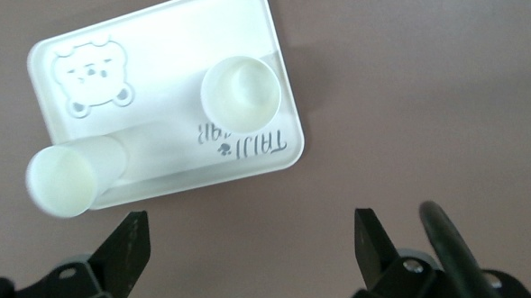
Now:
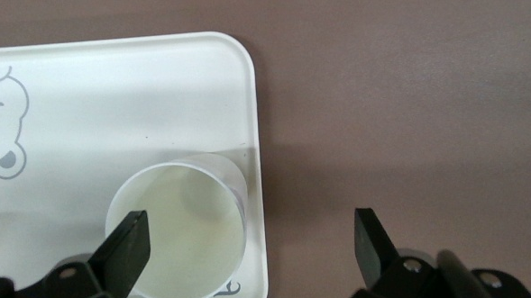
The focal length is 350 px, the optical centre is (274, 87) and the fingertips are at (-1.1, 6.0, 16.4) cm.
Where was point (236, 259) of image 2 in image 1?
[276, 111]
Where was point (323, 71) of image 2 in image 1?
out of view
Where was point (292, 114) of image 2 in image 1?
[298, 25]
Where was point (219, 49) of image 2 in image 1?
out of view
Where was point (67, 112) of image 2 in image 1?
[152, 55]
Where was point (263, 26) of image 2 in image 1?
out of view
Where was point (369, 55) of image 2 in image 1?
out of view
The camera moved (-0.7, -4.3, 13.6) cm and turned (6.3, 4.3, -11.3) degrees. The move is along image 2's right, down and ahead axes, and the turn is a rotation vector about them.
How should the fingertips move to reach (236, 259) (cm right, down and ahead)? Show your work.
Match in image 1: (276, 111)
Lens distortion: small
Corrected for the turn = (276, 111) rotated by (-6.3, -4.3, 11.3) degrees = (241, 147)
Shift in y = 147 - 259 = -112 px
Pixels from centre = 147 - 87 = 60 px
Depth = (focal length · move down - pixels from centre · move ahead) / shift = (350 · (-4.3) - 60 · 13.6) / (-112) = (-1505 - 816) / (-112) = -2321 / (-112) = 20.7 cm
Right of the camera = (x - centre x) · depth / focal length = (236 - 274) · 20.7 / 350 = -2.2 cm
Down from the camera = (y - centre y) · depth / focal length = (259 - 87) · 20.7 / 350 = 10.2 cm
From the fingertips = (right, down, depth) - fingertips = (-2.2, 10.2, 20.7) - (-1.1, 6.0, 16.4) = (-1.1, 4.2, 4.3) cm
Between the fingers? no
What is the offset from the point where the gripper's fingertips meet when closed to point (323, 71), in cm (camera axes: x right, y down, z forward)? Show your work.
Match in image 1: out of view, so can't triangulate
Depth ≈ 26.4 cm
Right of the camera = (x - centre x) · depth / focal length = (323 - 274) · 26.4 / 350 = 3.7 cm
Down from the camera = (y - centre y) · depth / focal length = (71 - 87) · 26.4 / 350 = -1.2 cm
From the fingertips = (right, down, depth) - fingertips = (3.7, -1.2, 26.4) - (-1.1, 6.0, 16.4) = (4.8, -7.2, 10.0) cm
Between the fingers? no
